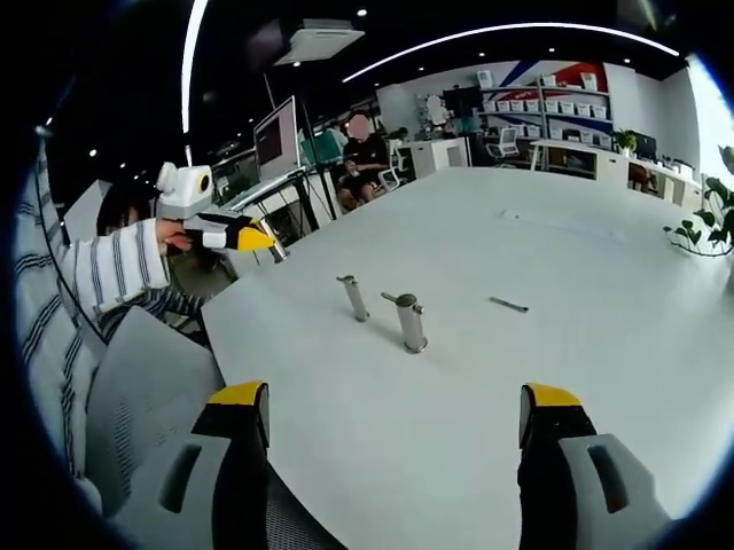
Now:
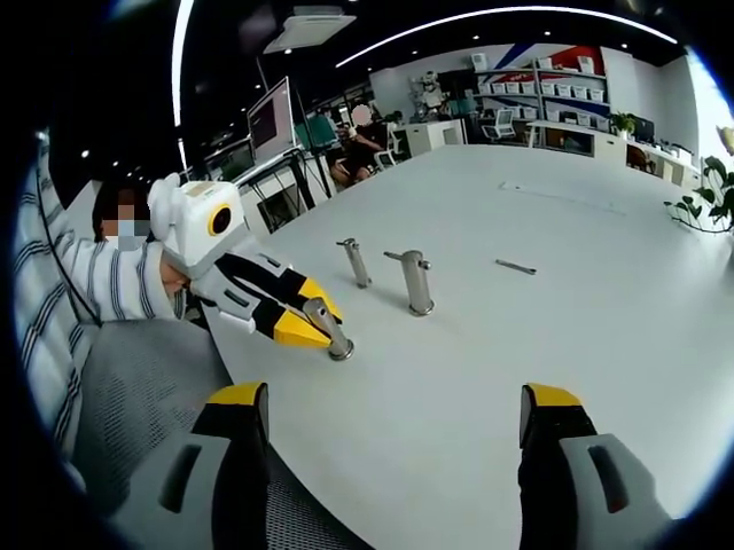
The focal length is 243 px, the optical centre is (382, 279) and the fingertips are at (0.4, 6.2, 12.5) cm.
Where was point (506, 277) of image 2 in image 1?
[499, 315]
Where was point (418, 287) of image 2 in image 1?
[412, 327]
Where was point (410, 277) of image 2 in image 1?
[404, 319]
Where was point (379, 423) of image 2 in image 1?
[371, 450]
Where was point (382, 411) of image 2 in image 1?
[375, 441]
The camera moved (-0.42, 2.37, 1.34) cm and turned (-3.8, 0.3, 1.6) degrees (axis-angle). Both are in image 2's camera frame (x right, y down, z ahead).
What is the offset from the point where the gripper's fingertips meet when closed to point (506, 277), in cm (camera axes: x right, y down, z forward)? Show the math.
Same point in image 1: (499, 315)
Lens distortion: too large to triangulate
Depth ≈ 24.7 cm
Right of the camera ≈ 13.9 cm
Down from the camera ≈ -0.3 cm
From the fingertips = (right, down, depth) - fingertips = (13.9, -0.3, 24.7) - (0.4, 6.2, 12.5) = (13.5, -6.5, 12.2) cm
Is that point where the fingertips would close? no
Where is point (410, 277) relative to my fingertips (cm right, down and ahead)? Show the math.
Same point in image 1: (404, 319)
Lens distortion: small
With the camera's turn undone = (404, 319) rotated by (3.8, -0.3, -1.6) degrees = (403, 302)
Disparity in y = 302 - 277 = 25 px
Pixels from centre = 302 - 279 = 23 px
Depth = (focal length * move down - pixels from centre * move ahead) / disparity = (243 * 2.37 - 23 * 1.34) / 25 = (575.91 - 30.82) / 25 = 545.09 / 25 = 21.8 cm
Right of the camera = (x - centre x) * depth / focal length = (410 - 382) * 21.8 / 243 = 2.5 cm
Down from the camera = (y - centre y) * depth / focal length = (277 - 279) * 21.8 / 243 = -0.2 cm
From the fingertips = (right, down, depth) - fingertips = (2.5, -0.2, 21.8) - (0.4, 6.2, 12.5) = (2.1, -6.4, 9.3) cm
Is that point where the fingertips would close? no
